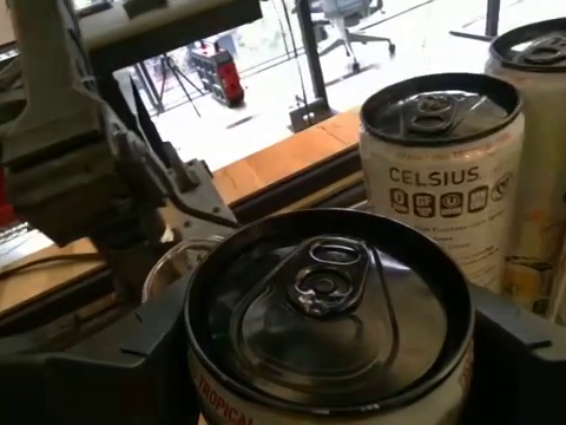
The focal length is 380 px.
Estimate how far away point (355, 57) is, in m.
3.04
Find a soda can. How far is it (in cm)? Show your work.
Location: (330, 325)
Endpoints: (183, 316), (474, 316)
Size in pixels = 474 - 183 = 291 px
Real size ≈ 5.3 cm
Depth = focal length * real size / size in pixels = 380 * 5.3 / 291 = 6.9 cm
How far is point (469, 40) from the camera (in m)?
2.75
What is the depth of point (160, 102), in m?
3.07
